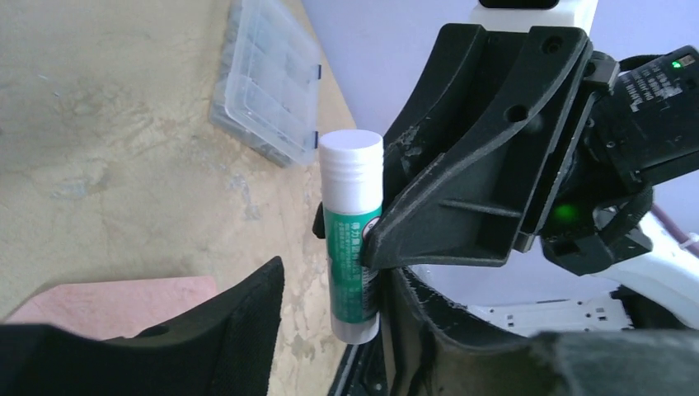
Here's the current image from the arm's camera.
Could you estimate how far the point at 144,351 is from the camera?
(A) 0.025 m (B) 0.046 m (C) 0.086 m (D) 0.013 m

B

Can you see whether the point at 63,152 or the point at 447,106 is farther from the camera?
(A) the point at 63,152 (B) the point at 447,106

A

Give the depth of the point at 235,162 relative to the camera.
(A) 0.397 m (B) 0.174 m (C) 0.263 m

A

What depth does the camera see the point at 532,257 at?
(A) 0.436 m (B) 0.250 m (C) 0.760 m (D) 0.143 m

C

Can you tell if the point at 236,330 is more than 0.14 m away from the camera?
(A) Yes (B) No

B

Give me the range from the camera to the point at 543,285.
(A) 5.865 m (B) 1.529 m (C) 2.994 m (D) 0.780 m

D

